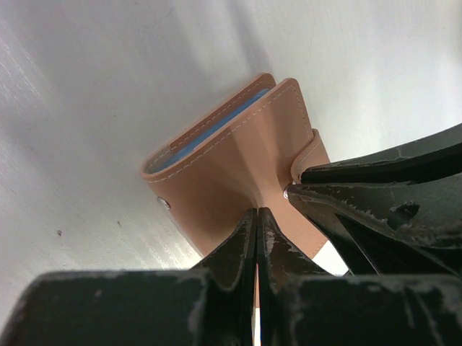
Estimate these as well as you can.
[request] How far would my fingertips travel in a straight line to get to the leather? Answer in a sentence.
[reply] Distance is 2.6 cm.
